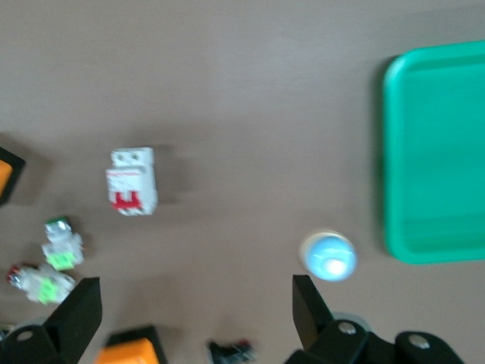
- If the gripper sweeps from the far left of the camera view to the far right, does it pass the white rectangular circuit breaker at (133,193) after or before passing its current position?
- before
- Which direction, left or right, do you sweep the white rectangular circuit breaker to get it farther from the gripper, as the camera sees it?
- left
